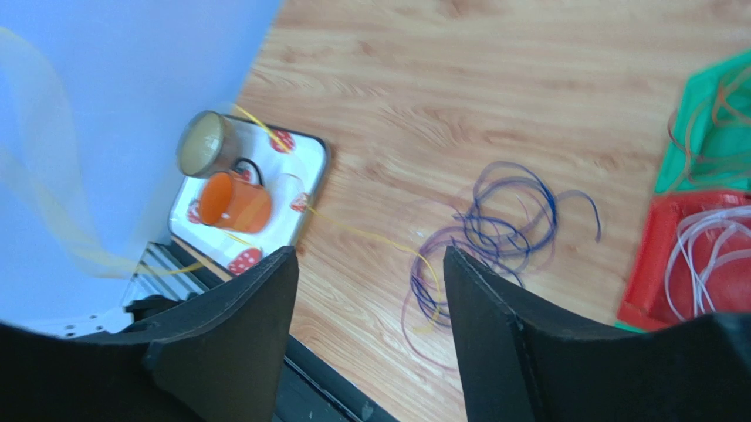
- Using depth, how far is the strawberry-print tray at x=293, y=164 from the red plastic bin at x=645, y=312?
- 51.6 centimetres
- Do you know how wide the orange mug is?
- 11.7 centimetres
